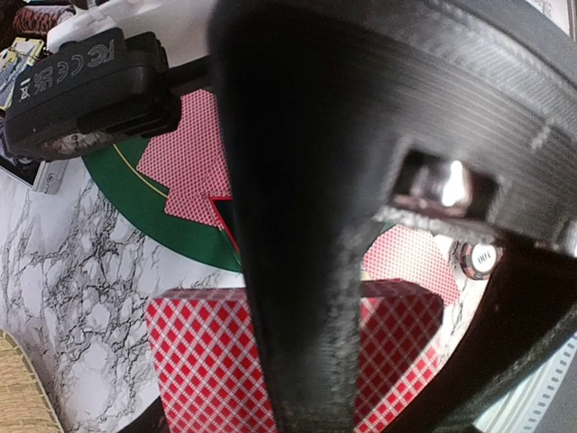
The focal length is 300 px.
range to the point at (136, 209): 0.23 m.
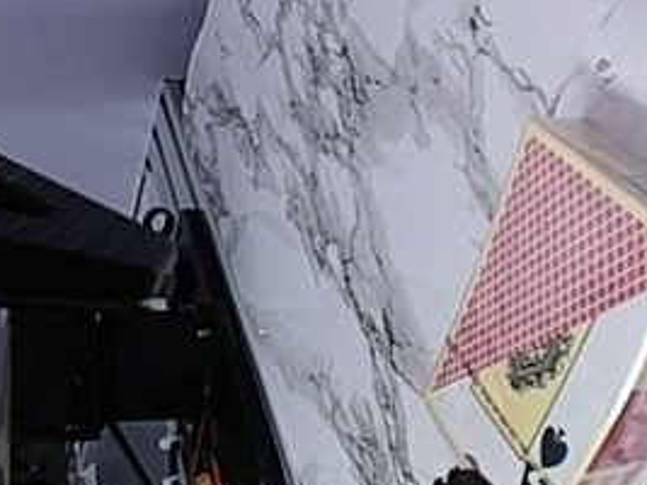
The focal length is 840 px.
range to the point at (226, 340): 0.44 m.
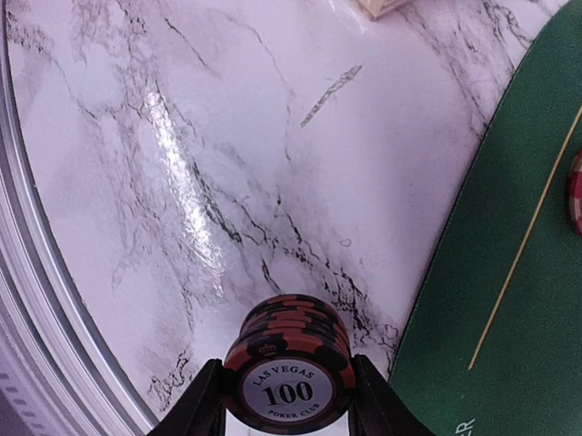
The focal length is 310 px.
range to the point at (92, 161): 0.10 m.
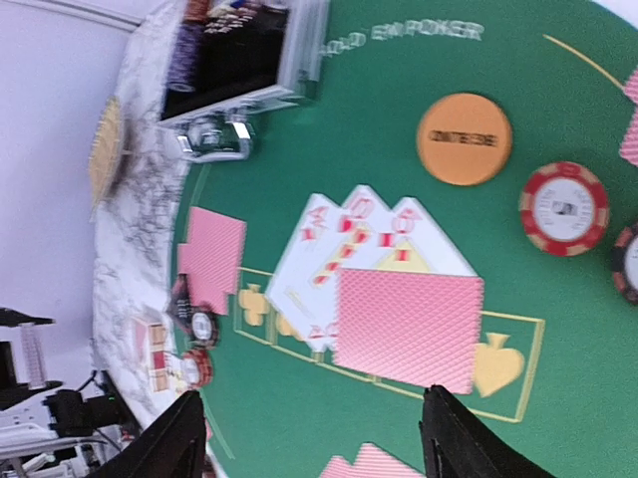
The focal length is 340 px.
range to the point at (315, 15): 0.21 m.
